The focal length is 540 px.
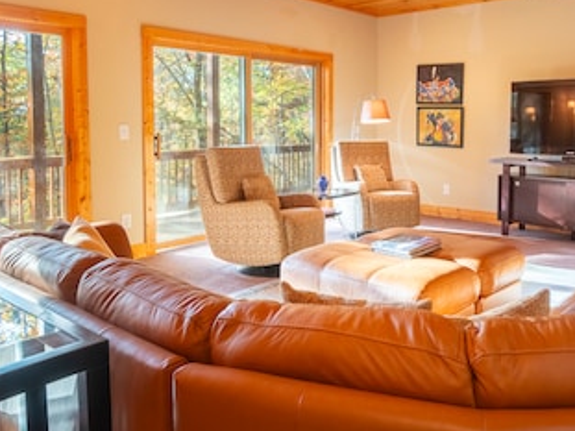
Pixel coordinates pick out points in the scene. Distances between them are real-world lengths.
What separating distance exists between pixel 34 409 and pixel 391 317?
99 centimetres

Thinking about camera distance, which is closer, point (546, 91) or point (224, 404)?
point (224, 404)

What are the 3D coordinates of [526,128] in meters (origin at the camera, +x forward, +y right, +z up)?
(5.42, 2.57, 0.93)

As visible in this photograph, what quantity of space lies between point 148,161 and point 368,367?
4.26m

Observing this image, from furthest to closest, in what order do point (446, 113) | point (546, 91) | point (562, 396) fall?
point (446, 113), point (546, 91), point (562, 396)

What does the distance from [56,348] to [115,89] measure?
3751 millimetres

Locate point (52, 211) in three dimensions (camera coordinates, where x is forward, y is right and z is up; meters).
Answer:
(4.57, -1.83, 0.06)

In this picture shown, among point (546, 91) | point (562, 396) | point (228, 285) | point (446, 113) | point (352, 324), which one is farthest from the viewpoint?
point (446, 113)

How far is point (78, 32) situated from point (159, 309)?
375 cm

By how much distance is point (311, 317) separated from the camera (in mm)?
1157

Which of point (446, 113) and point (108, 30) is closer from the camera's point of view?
point (108, 30)

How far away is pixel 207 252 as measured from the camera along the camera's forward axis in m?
5.09

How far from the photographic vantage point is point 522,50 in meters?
5.60

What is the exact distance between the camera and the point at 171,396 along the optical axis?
1.18 metres

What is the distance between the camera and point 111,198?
4794 millimetres

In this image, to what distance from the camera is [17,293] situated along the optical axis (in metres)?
1.71

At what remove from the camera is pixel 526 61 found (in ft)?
18.3

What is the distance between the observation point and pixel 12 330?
1.48 meters

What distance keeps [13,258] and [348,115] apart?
530 cm

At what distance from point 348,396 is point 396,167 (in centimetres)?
624

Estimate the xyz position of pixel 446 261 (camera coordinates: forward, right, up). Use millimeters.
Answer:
(2972, 901, -252)

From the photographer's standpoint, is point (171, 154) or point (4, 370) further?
point (171, 154)

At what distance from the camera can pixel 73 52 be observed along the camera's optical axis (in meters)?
4.40
